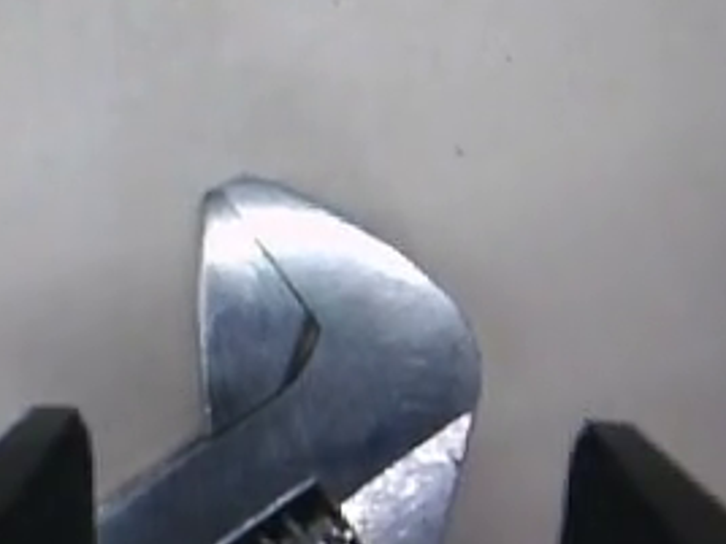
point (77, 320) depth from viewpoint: 159 millimeters
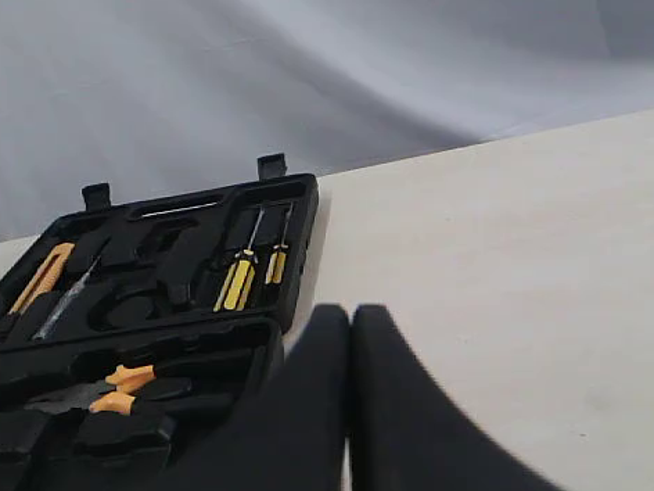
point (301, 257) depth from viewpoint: 540 millimeters
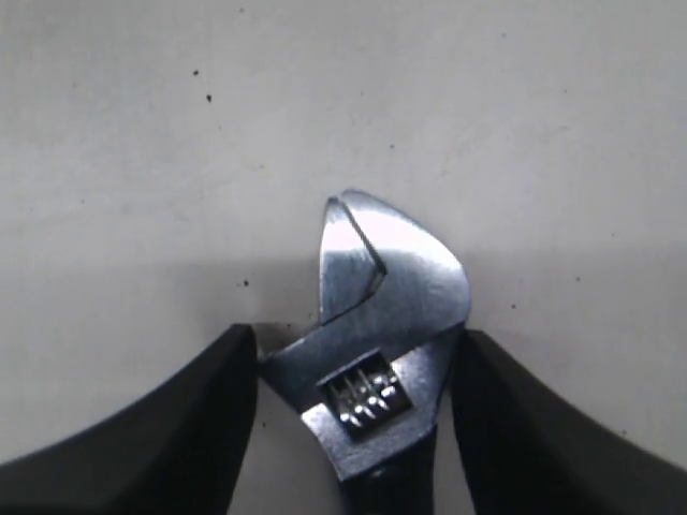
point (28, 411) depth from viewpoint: 123 millimeters
